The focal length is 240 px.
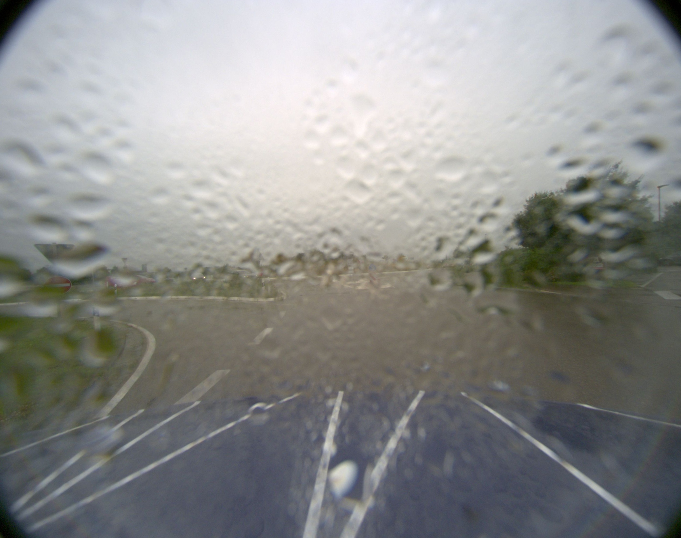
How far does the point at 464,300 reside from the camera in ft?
34.0

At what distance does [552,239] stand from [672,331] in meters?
11.1

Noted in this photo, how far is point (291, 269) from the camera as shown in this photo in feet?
126

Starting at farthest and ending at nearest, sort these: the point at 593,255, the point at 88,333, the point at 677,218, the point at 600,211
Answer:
1. the point at 677,218
2. the point at 593,255
3. the point at 600,211
4. the point at 88,333

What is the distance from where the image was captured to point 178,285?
26105 millimetres

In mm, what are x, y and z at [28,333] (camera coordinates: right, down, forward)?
(-12703, 2493, 9697)

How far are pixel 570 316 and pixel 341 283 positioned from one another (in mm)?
15709

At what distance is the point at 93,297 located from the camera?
2238cm

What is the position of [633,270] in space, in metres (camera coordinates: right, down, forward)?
(18.55, -0.10, 15.20)

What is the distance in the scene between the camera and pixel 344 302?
11.7 m

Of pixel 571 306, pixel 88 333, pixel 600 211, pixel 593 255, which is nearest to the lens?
pixel 571 306

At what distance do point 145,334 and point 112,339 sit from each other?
97 centimetres

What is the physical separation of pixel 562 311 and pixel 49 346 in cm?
1570

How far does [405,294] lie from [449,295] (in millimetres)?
2248

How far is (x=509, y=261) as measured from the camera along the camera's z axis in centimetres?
1973

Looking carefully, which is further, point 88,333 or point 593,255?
point 593,255

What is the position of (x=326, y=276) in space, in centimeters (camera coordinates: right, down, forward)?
(-207, 64, 3219)

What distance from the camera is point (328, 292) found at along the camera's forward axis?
54.0 feet

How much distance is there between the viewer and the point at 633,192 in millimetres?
12195

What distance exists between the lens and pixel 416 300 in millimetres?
11000

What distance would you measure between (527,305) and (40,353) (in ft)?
48.8

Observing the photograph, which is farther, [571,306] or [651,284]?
[651,284]

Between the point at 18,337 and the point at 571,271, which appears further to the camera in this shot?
the point at 571,271
